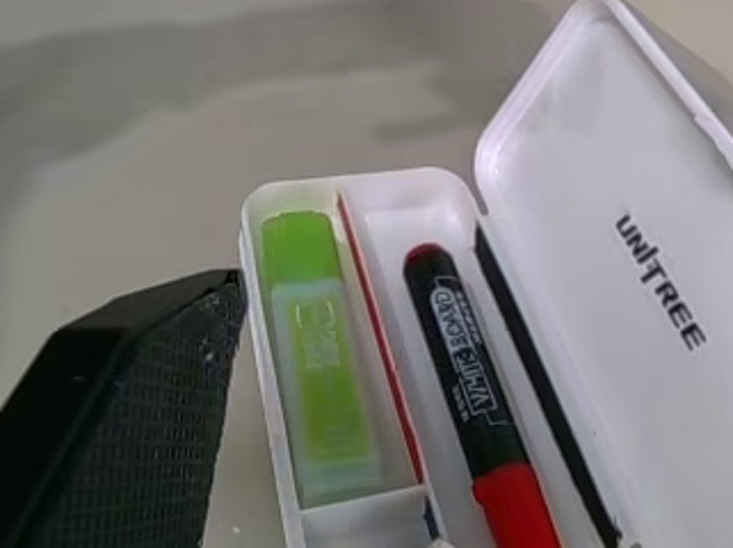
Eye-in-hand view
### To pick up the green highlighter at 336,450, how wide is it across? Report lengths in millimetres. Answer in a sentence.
Width-wise, the green highlighter at 336,450 comes in at 25 millimetres.

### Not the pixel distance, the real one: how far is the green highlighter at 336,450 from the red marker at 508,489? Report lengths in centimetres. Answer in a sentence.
The green highlighter at 336,450 and the red marker at 508,489 sit about 5.5 centimetres from each other.

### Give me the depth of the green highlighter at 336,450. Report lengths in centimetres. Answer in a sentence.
The green highlighter at 336,450 is at a depth of 27.4 centimetres.

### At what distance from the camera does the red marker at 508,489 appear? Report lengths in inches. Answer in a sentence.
Relative to the camera, the red marker at 508,489 sits at a depth of 10.1 inches.

